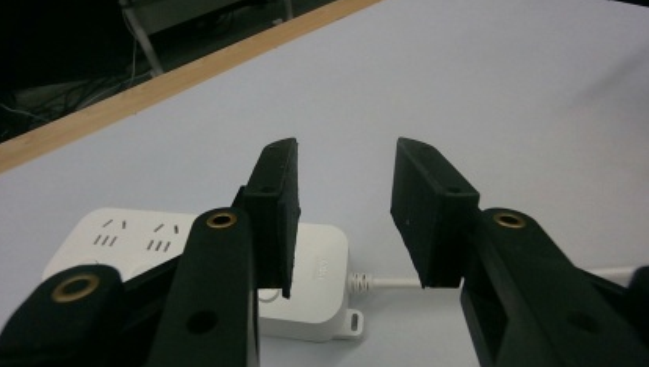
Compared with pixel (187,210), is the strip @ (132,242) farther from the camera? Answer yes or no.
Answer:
No
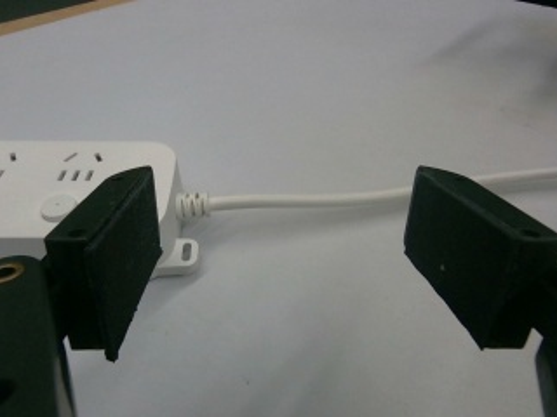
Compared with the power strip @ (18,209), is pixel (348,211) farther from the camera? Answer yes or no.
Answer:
Yes
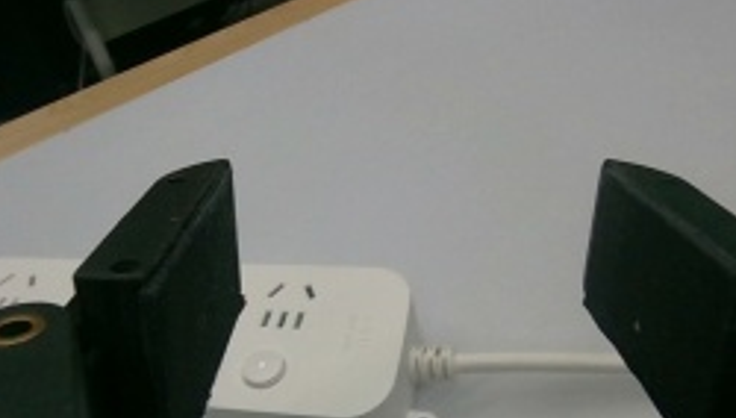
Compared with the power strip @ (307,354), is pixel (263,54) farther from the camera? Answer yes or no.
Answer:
Yes
